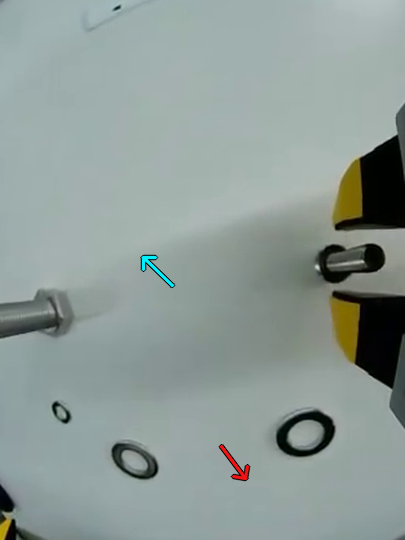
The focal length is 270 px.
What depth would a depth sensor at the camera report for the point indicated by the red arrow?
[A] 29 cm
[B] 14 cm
[B] 14 cm

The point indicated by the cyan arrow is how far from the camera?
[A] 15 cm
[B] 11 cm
[A] 15 cm

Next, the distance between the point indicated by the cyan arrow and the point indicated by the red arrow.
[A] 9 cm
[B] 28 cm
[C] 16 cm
[C] 16 cm

